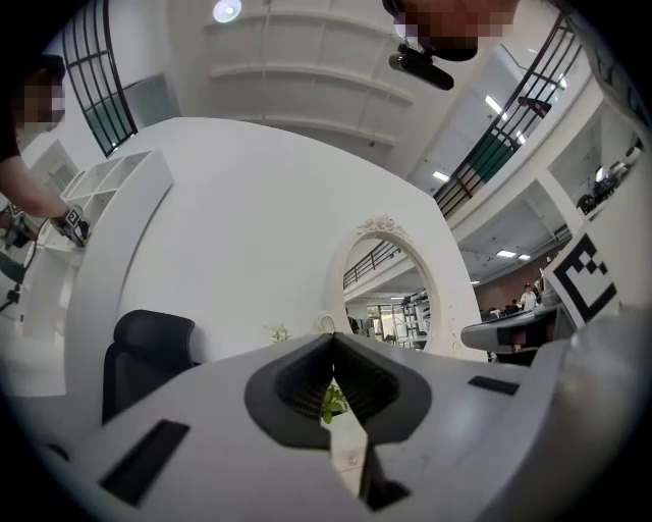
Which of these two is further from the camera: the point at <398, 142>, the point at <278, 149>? the point at <398, 142>
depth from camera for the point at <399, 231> 703 mm
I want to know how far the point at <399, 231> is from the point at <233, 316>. 786 mm
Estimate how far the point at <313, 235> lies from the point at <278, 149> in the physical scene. 805 mm
